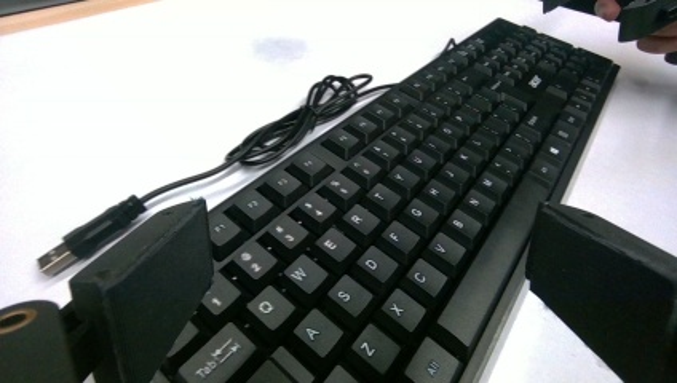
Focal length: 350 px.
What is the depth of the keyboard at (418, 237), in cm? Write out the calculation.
True size ≈ 13.1 cm
Edges: (269, 169), (520, 284)
Size in the image = √((520 - 269)² + (284 - 169)²) = 276 px
Distance from the camera = focal length × true size / size in the image = 350 × 13.1 / 276 = 16.6 cm
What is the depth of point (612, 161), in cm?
24.8
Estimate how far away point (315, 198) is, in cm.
16.6
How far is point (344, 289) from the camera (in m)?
0.14
